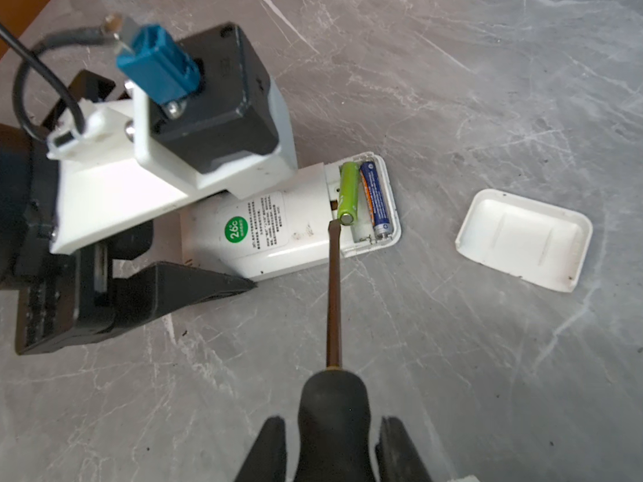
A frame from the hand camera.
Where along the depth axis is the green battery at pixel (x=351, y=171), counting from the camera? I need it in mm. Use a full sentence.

The distance between the lens and the green battery at pixel (x=351, y=171) is 225 mm.

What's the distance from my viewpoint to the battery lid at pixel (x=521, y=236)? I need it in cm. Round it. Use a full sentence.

The camera sees the battery lid at pixel (x=521, y=236) at a depth of 20 cm.

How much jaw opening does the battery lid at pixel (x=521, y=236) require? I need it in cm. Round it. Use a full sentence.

The width across the battery lid at pixel (x=521, y=236) works out to 4 cm.

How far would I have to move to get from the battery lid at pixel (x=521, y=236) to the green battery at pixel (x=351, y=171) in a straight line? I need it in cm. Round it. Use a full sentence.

distance from the battery lid at pixel (x=521, y=236) to the green battery at pixel (x=351, y=171) is roughly 9 cm

